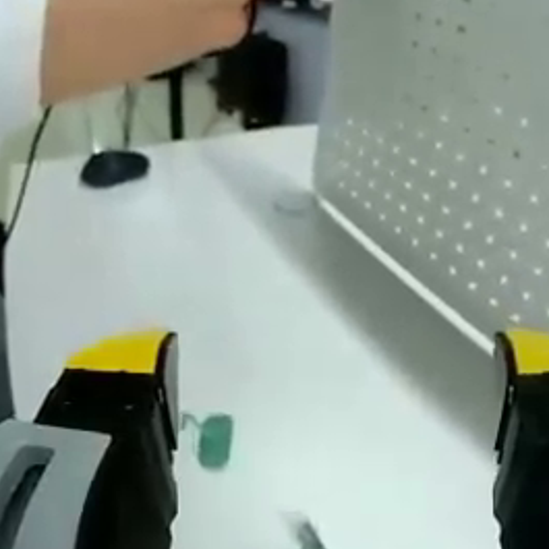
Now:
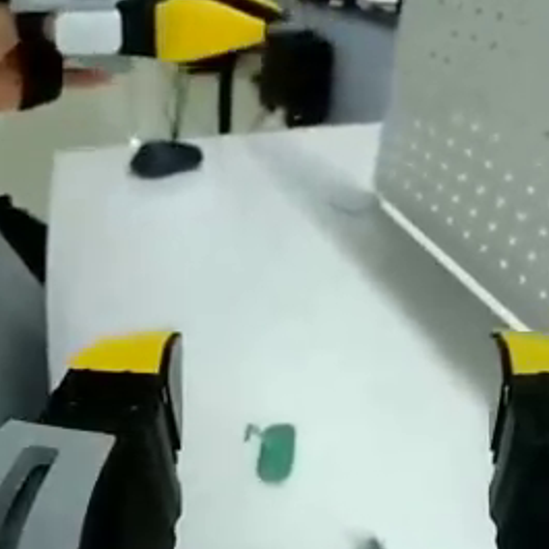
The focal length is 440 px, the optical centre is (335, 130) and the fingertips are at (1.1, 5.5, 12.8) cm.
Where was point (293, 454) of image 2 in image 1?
[231, 442]
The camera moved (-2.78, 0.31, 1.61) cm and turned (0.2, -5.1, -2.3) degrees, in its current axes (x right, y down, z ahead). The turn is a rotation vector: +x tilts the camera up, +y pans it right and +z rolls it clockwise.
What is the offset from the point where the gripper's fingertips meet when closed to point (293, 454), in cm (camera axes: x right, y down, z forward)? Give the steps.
Match in image 1: (231, 442)
Lens distortion: too large to triangulate
Depth by eye ≈ 22.1 cm
Right of the camera ≈ -2.6 cm
Down from the camera ≈ 20.3 cm
Offset = (right, down, depth) − fingertips = (-2.6, 20.3, 22.1) − (1.1, 5.5, 12.8) = (-3.7, 14.8, 9.3) cm
Between the fingers? no
